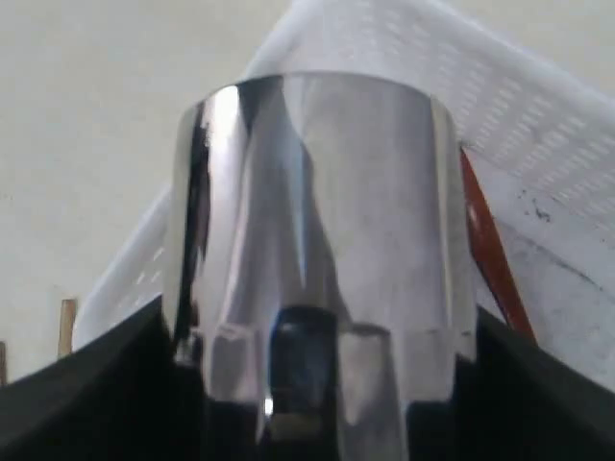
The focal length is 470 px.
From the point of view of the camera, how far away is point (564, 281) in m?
0.197

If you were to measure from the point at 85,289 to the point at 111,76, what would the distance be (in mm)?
112

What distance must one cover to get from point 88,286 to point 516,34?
0.236 m

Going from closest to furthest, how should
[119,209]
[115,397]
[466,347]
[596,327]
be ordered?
[115,397], [466,347], [596,327], [119,209]

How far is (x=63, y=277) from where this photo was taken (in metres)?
0.250

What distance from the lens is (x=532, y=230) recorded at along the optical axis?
201 mm

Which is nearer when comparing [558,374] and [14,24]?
[558,374]

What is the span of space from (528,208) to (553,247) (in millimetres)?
19

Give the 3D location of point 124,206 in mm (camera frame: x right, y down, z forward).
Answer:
(-93, -3, 244)

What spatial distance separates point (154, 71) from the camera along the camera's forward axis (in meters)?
0.243

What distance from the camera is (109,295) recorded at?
198 mm

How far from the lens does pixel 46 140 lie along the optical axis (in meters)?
0.256

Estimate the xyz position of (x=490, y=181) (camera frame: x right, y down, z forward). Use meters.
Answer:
(0.080, -0.013, 0.206)

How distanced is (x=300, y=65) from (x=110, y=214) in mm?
123

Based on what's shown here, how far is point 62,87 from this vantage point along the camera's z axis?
0.255 metres

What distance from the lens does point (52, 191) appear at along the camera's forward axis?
253mm
